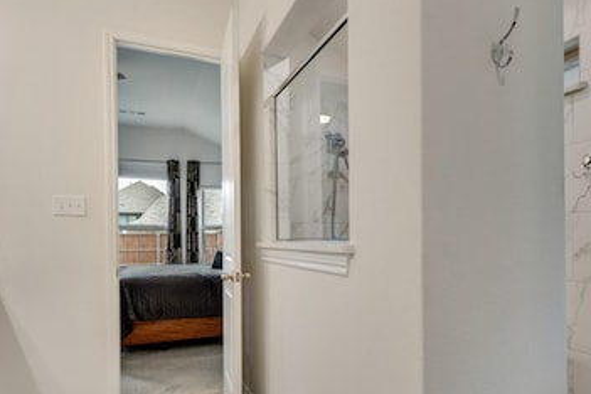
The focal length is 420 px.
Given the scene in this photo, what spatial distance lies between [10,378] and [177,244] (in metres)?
4.86

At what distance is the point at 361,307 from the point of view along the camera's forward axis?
4.06 ft

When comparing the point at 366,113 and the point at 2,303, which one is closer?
the point at 366,113

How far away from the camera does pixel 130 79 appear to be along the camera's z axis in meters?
5.33

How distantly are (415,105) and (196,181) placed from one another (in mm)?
6866

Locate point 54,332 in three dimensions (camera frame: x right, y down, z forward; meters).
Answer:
(-1.33, 0.78, 2.52)

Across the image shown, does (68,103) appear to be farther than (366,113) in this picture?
Yes

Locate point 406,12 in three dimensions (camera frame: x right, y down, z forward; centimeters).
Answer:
(28, -45, 107)

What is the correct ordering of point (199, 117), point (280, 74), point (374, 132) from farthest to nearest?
point (199, 117) > point (280, 74) > point (374, 132)

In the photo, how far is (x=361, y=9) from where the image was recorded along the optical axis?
1.31 metres

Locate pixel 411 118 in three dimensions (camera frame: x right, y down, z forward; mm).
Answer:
(288, -184, 1020)

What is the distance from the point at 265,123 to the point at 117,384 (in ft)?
5.76

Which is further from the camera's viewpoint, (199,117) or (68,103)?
(199,117)

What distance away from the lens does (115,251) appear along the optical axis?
8.65 feet

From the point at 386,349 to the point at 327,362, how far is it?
45 cm

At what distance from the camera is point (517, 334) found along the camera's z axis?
101cm

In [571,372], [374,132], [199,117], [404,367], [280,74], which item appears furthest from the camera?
[199,117]

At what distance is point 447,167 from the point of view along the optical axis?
0.99 m

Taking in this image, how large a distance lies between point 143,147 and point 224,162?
5.23 m

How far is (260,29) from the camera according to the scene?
246 cm

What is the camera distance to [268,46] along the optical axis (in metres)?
2.33

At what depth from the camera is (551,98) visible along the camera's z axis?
1.12m

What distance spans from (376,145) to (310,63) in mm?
1012
